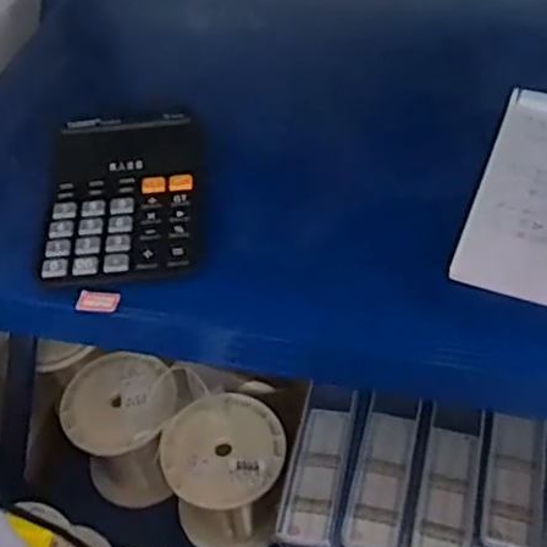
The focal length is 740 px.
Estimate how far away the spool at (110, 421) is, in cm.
90.7
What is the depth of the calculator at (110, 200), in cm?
55.9
